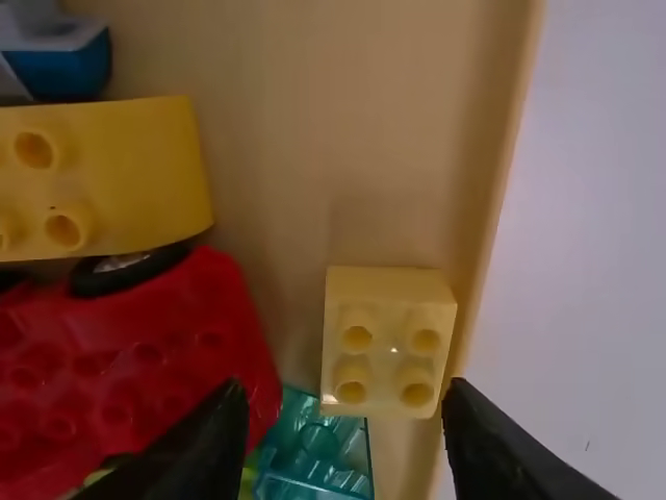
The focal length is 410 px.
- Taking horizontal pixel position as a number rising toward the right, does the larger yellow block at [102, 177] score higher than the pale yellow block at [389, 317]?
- no
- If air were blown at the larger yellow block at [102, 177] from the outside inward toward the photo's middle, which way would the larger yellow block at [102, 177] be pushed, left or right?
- right
